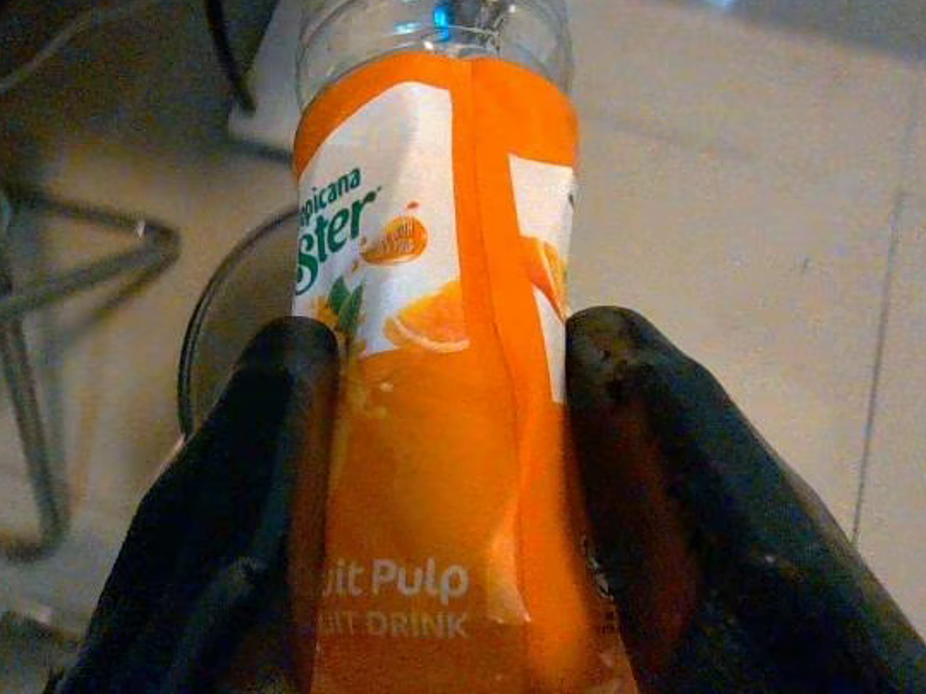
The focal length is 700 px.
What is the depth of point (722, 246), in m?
0.71
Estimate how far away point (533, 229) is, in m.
0.10
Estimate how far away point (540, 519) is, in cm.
7.8
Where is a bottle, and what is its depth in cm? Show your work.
Position in the image: (437, 136)
Endpoints: (294, 299), (565, 274)
Apparent size = sqrt((565 - 294)**2 + (299 - 274)**2) = 272 px
Physical size ~ 4.2 cm
Distance = focal length * physical size / apparent size = 700 * 4.2 / 272 = 10.8 cm
